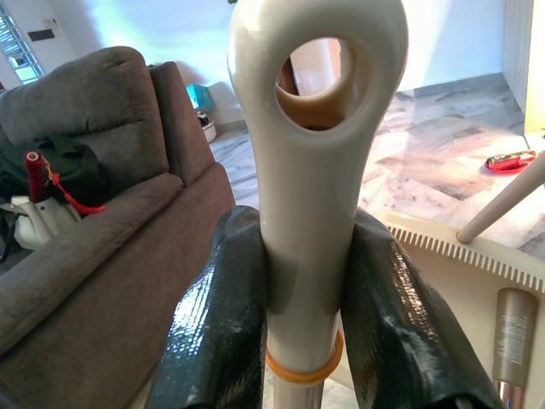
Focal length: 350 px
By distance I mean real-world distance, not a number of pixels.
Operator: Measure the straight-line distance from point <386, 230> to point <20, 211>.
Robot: Approximately 1127 millimeters.
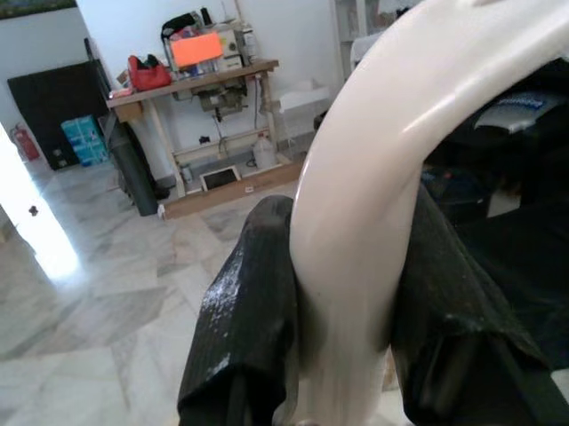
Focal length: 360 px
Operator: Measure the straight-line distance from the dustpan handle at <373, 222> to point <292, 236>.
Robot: Approximately 15 millimeters.
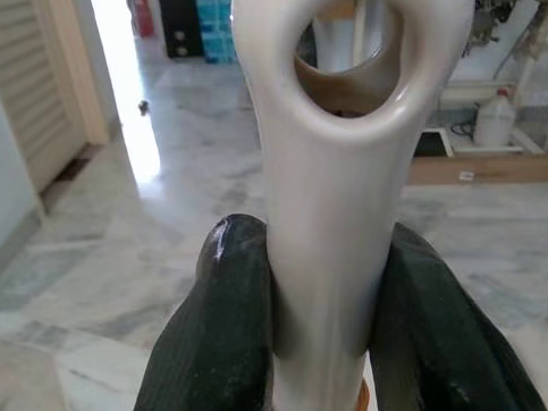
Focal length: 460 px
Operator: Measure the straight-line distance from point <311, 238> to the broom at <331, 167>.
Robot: Approximately 13 millimeters.
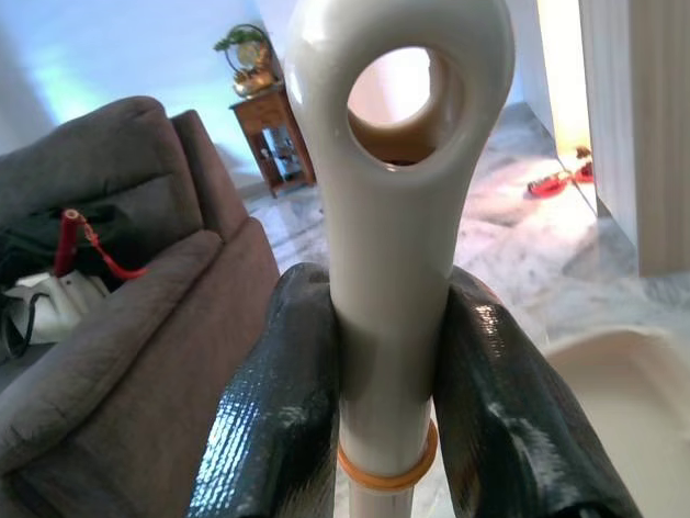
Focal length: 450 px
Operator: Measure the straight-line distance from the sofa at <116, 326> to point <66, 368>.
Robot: Approximately 110 millimeters.
